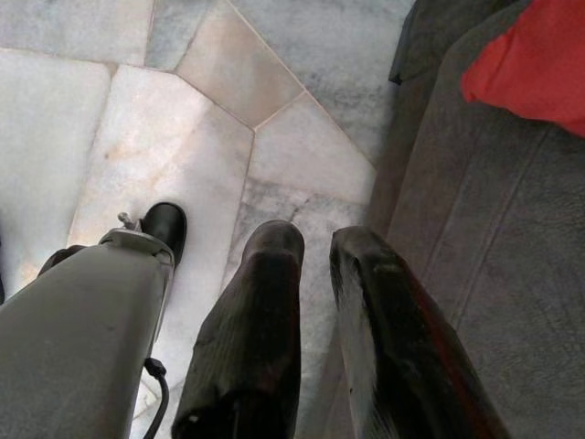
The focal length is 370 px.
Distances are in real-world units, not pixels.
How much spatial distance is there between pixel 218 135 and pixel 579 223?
518mm

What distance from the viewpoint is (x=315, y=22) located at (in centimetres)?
62.9

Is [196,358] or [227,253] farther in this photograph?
[227,253]

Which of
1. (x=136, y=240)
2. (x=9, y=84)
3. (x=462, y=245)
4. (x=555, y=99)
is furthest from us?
(x=9, y=84)

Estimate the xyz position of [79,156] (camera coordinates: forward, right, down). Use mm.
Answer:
(582, -345, -97)

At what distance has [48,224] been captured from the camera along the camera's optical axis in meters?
0.582

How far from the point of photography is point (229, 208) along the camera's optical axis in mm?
633

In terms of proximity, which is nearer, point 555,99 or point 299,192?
point 555,99

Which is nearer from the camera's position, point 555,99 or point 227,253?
point 555,99

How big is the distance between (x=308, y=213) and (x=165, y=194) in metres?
0.249

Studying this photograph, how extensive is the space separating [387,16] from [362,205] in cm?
34.3

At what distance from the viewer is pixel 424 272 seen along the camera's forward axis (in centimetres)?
30.2

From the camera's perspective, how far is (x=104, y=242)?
0.979 feet

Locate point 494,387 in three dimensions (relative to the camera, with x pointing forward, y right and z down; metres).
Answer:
(0.253, 0.140, 0.119)

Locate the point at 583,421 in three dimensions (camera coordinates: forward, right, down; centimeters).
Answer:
(23.3, 18.4, 13.0)

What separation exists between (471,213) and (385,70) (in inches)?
18.52

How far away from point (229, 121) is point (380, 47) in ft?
0.997

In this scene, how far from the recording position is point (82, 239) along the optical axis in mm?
594

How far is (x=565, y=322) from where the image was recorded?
0.235m

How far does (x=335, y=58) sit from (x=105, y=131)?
1.335 feet

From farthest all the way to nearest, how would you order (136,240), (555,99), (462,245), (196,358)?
(136,240), (462,245), (555,99), (196,358)

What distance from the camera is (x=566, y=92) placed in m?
0.179

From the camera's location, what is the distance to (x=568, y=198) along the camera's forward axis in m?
0.235
